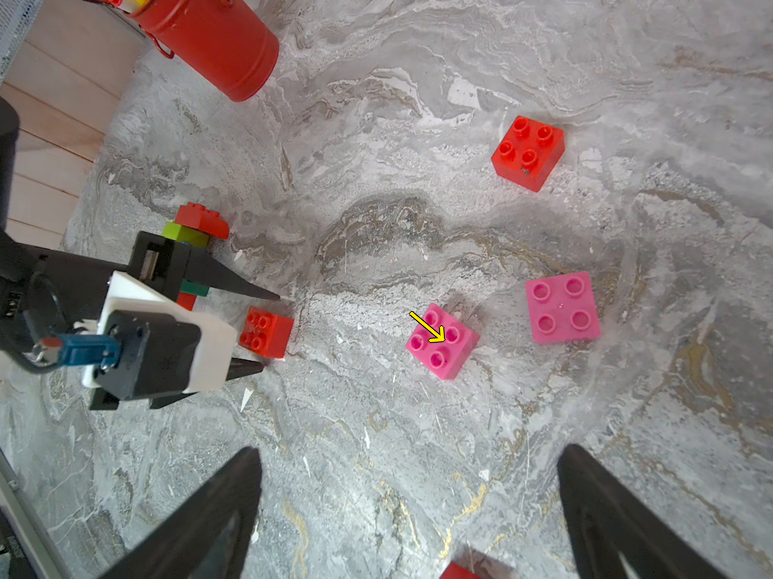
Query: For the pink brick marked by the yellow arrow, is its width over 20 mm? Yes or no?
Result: yes
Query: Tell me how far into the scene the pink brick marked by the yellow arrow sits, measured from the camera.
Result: about 204 mm
